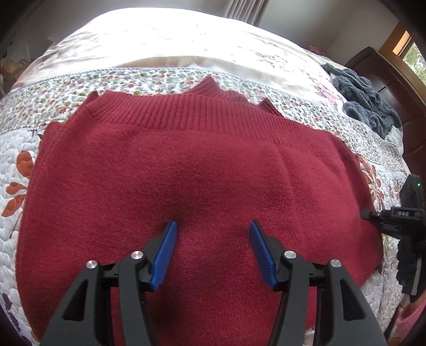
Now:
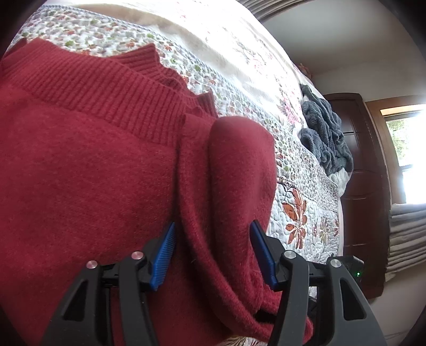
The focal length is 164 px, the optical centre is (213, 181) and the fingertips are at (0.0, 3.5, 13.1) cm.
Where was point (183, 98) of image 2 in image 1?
[254, 107]
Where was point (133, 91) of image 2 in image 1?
[220, 110]
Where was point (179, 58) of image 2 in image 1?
[229, 82]
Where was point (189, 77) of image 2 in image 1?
[244, 94]
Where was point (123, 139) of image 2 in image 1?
[233, 140]
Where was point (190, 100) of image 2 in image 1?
[257, 108]
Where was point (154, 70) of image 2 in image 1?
[221, 94]
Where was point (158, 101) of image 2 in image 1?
[241, 113]
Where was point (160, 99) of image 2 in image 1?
[241, 111]
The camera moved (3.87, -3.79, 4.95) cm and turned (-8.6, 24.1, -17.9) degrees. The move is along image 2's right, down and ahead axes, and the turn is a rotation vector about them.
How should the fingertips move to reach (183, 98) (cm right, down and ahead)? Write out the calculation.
Same point in image 1: (254, 107)
Lens distortion: too large to triangulate
Estimated depth ≈ 16.9 cm
Right of the camera ≈ -3.4 cm
Down from the camera ≈ -9.5 cm
From the fingertips = (right, down, depth) - fingertips = (-3.4, -9.5, 16.9) - (0.0, 3.5, 13.1) = (-3.4, -13.0, 3.8) cm
Is that point where the fingertips would close? no
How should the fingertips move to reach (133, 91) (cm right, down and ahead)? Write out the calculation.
Same point in image 1: (220, 110)
Lens distortion: too large to triangulate
Estimated depth ≈ 12.4 cm
Right of the camera ≈ -7.5 cm
Down from the camera ≈ -8.5 cm
From the fingertips = (right, down, depth) - fingertips = (-7.5, -8.5, 12.4) - (0.0, 3.5, 13.1) = (-7.5, -12.0, -0.7) cm
Is that point where the fingertips would close? no
